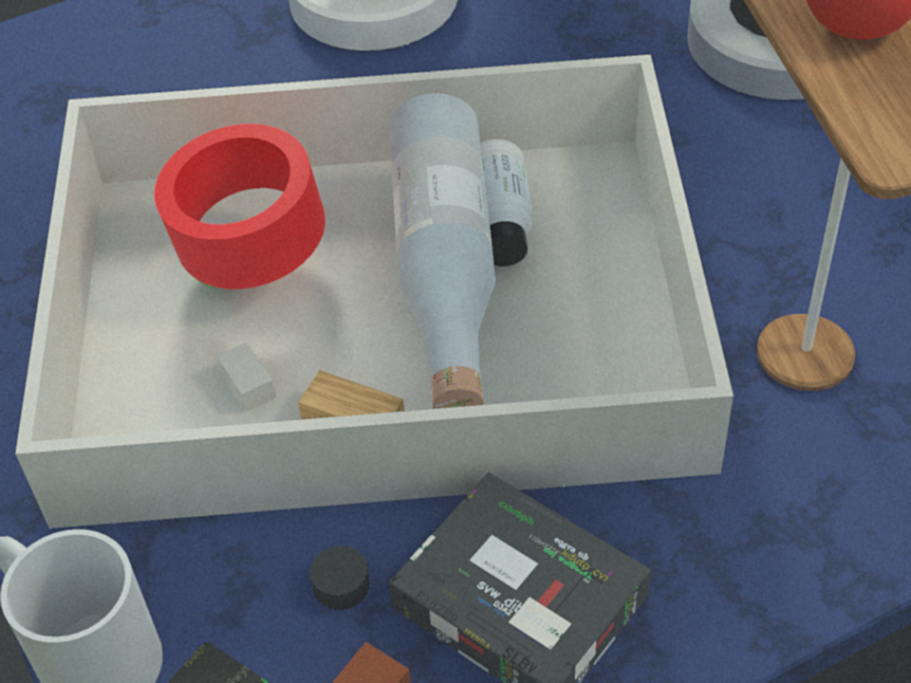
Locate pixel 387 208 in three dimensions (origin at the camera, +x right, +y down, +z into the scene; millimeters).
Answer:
(-47, -93, 1042)

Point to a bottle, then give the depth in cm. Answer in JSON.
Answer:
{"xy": [507, 200], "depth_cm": 98.3}

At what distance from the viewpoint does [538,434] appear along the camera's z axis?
2.779 ft

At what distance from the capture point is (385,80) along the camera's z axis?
1.02m

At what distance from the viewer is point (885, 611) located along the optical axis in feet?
2.71

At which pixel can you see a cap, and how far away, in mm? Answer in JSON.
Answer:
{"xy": [340, 578], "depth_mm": 834}

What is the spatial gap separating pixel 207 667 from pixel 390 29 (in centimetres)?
53.5

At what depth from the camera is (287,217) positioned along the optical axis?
0.92m

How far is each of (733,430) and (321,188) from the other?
13.56 inches

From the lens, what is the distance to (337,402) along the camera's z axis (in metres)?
0.91

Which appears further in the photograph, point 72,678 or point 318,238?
point 318,238

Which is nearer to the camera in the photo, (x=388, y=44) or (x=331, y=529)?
(x=331, y=529)

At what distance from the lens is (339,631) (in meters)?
0.83

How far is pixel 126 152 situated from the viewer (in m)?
1.05

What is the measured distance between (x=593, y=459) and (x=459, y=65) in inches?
15.74

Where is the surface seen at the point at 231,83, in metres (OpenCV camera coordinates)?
(-0.172, -0.198, 1.142)

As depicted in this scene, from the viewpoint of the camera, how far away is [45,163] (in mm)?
1091

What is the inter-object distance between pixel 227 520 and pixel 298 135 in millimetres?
303

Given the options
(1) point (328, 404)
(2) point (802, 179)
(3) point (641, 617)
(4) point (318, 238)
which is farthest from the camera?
(2) point (802, 179)
